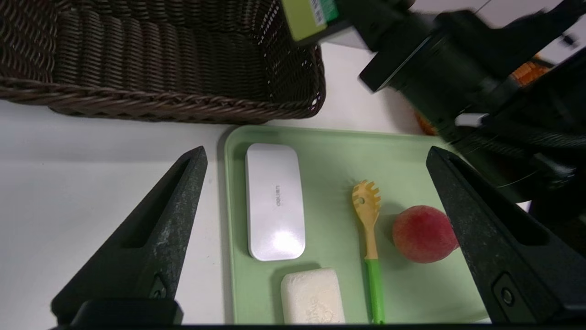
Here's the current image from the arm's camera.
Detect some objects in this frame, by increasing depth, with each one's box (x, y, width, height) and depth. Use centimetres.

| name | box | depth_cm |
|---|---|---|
| white sponge | [281, 269, 64, 55] | 30.2 |
| white rectangular case | [245, 143, 60, 118] | 31.4 |
| red peach | [392, 206, 67, 58] | 34.5 |
| wooden spoon green handle | [365, 259, 20, 65] | 35.7 |
| brown wicker basket | [0, 0, 325, 123] | 40.1 |
| green tray | [225, 126, 263, 198] | 40.4 |

